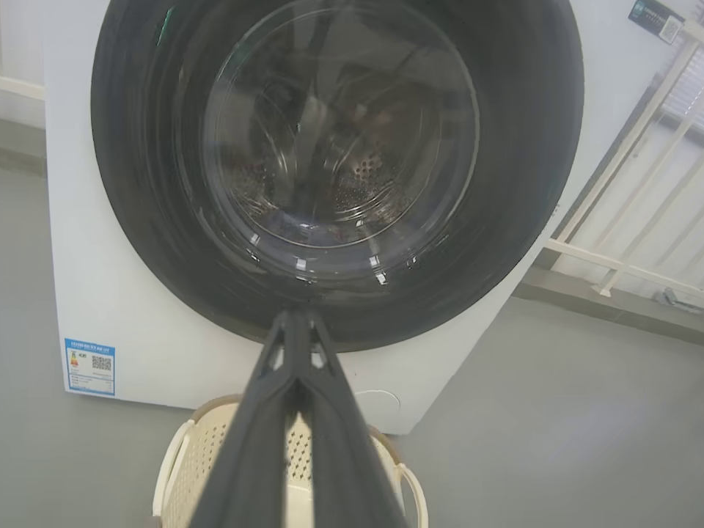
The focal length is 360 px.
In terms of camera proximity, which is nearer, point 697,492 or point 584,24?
point 584,24

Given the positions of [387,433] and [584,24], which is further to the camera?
[387,433]

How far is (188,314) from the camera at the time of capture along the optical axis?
43.2 cm

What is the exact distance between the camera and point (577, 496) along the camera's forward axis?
0.692m

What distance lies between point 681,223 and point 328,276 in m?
1.414

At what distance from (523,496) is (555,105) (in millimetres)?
625

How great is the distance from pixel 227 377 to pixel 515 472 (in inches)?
21.74

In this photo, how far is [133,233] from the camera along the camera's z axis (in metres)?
0.338

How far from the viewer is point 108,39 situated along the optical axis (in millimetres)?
248

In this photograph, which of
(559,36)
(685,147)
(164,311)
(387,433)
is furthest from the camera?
(685,147)

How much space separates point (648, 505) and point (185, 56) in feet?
3.467

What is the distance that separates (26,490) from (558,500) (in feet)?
2.673

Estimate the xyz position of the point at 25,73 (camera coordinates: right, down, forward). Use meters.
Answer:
(-0.827, -0.487, 0.775)

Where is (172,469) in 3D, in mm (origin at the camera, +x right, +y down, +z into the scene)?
(-178, 207, 339)

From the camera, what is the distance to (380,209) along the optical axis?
17.27 inches

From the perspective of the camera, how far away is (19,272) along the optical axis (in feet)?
2.036

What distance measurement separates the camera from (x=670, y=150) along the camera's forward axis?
111.9 cm

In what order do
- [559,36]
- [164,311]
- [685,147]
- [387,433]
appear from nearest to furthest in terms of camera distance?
[559,36] → [164,311] → [387,433] → [685,147]

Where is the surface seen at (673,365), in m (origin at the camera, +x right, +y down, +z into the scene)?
(1.063, 0.337, 1.279)

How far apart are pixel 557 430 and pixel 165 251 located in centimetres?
89.8

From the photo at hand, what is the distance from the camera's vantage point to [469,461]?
2.185 feet

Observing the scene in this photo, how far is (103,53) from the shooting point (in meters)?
0.253

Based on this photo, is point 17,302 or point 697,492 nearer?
point 17,302
